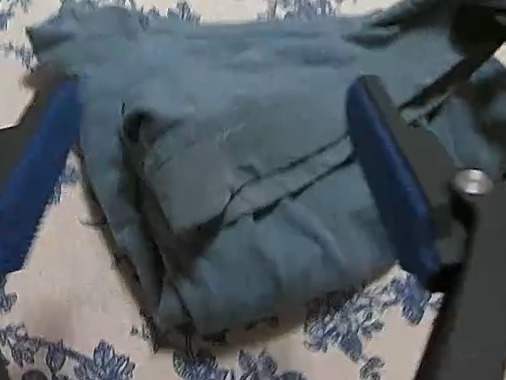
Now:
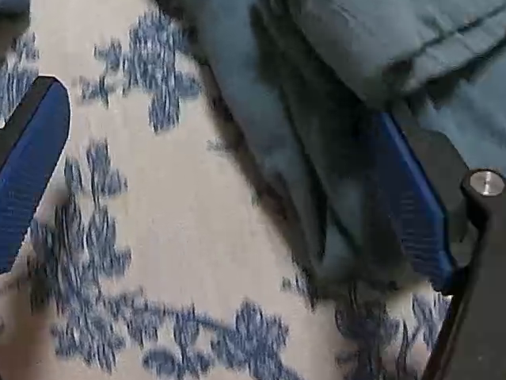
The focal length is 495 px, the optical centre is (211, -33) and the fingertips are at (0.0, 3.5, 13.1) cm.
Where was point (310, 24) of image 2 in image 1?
[149, 171]
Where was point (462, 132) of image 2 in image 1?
[282, 239]
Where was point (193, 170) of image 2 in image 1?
[68, 239]
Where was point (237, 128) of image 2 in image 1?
[102, 211]
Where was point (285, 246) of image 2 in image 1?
[135, 302]
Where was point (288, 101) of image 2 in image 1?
[141, 196]
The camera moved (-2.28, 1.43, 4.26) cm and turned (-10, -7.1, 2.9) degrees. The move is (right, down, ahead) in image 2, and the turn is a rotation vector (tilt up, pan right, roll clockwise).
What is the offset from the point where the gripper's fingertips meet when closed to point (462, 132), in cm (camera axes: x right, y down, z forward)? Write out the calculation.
Same point in image 1: (282, 239)
Lens distortion: too large to triangulate
Depth: about 11.9 cm
Right of the camera: about 7.0 cm
Down from the camera: about 4.6 cm
From the fingertips = (right, down, depth) - fingertips = (7.0, 4.6, 11.9) - (0.0, 3.5, 13.1) = (7.0, 1.1, -1.2) cm
If I closed now, would that point be between the fingertips? no
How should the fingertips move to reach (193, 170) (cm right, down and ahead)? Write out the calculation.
Same point in image 1: (68, 239)
Lens distortion: too large to triangulate
Depth: about 13.5 cm
Right of the camera: about -0.5 cm
Down from the camera: about 5.9 cm
From the fingertips = (right, down, depth) - fingertips = (-0.5, 5.9, 13.5) - (0.0, 3.5, 13.1) = (-0.5, 2.4, 0.4) cm
If I closed now, would that point be between the fingertips? no
